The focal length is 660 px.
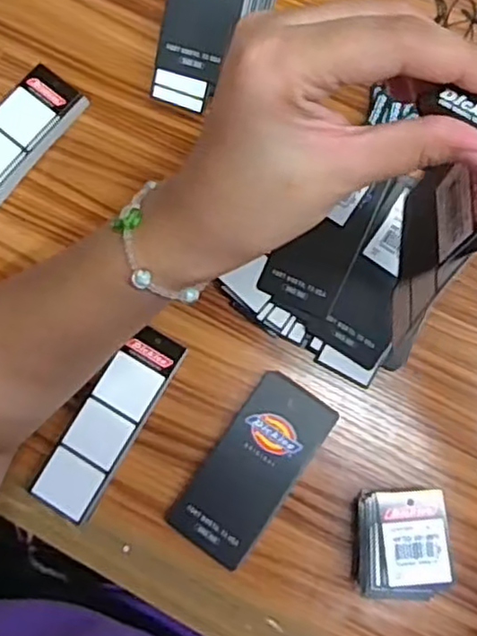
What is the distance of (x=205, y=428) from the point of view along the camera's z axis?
41.6 cm

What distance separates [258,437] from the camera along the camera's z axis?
15.94 inches

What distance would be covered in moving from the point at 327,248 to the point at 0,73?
0.899 feet

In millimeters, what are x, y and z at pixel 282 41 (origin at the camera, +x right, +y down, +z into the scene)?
(13, -81, 187)

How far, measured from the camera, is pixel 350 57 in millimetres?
181

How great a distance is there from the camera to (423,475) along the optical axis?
1.314 ft

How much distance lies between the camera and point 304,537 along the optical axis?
40.3 cm

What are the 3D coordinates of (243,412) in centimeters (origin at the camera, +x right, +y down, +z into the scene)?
(0.3, 5.8, 40.9)

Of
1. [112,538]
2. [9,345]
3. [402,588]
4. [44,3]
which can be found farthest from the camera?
[44,3]

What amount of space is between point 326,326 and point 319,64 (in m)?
0.239

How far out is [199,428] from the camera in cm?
41.7

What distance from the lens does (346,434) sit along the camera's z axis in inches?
16.07

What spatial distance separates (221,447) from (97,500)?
0.080 m

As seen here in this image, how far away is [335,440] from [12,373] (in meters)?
0.197

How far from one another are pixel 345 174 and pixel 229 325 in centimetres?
22.6

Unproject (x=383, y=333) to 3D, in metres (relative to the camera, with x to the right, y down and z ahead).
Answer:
(0.089, 0.009, 0.402)

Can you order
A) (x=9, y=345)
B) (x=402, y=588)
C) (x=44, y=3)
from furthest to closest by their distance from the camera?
(x=44, y=3), (x=402, y=588), (x=9, y=345)

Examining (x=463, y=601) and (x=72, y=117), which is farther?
(x=72, y=117)

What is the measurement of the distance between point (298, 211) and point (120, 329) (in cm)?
10.9

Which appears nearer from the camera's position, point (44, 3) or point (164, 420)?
point (164, 420)

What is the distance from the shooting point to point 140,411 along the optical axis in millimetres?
407

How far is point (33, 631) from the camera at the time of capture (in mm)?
299

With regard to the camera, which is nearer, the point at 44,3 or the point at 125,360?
the point at 125,360
